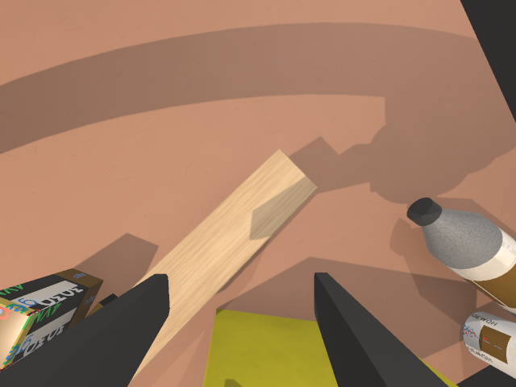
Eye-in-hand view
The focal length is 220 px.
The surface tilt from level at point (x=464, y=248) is 48 deg.
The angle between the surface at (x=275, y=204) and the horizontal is 0 deg.
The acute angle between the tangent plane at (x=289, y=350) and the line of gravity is 0 deg.
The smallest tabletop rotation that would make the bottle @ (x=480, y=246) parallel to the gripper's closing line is 36 deg.
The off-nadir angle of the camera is 10 deg.
